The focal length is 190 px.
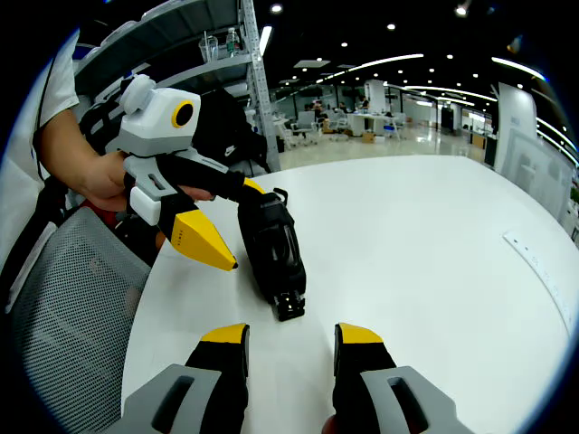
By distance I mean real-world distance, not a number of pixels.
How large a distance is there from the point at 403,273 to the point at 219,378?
0.206m

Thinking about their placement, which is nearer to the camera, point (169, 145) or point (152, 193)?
point (152, 193)

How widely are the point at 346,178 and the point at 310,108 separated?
555.0 cm

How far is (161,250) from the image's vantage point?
0.983 feet

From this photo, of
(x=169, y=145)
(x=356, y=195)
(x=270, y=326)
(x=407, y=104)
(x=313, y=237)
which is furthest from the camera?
(x=407, y=104)

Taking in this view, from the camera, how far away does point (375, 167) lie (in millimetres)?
479

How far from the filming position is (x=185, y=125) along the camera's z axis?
13.7 cm

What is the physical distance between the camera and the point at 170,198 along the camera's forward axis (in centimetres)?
11.0

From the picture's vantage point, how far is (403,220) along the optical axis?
0.885ft

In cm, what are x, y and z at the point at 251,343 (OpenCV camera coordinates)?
(-3.8, 10.6, 15.4)

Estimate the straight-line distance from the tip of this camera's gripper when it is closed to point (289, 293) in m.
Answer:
0.049

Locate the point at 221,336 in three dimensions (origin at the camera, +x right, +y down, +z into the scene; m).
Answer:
(-0.038, 0.058, 0.087)

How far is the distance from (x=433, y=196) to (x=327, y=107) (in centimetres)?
579.9

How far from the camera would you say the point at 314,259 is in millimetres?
235

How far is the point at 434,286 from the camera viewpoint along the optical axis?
0.163 m

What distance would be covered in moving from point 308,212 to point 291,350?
23.0cm

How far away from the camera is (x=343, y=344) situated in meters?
0.080

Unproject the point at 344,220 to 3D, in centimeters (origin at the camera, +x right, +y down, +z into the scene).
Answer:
(8.2, -1.5, 29.4)

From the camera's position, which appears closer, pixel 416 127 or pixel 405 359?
pixel 405 359

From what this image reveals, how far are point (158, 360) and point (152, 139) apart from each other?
216 millimetres

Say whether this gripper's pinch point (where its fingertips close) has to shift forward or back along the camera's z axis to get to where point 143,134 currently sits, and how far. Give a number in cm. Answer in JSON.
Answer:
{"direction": "back", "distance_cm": 2.1}

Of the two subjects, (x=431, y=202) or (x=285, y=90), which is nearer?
(x=431, y=202)

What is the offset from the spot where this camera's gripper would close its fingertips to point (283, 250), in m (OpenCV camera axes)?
(-0.012, -0.042, 0.046)

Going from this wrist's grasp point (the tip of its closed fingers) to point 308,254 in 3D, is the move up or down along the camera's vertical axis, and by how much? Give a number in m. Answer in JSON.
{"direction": "up", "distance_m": 0.030}

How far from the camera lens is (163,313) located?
18.5 centimetres

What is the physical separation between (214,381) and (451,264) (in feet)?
0.867

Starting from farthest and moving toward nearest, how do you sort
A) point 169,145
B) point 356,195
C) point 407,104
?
point 407,104, point 356,195, point 169,145
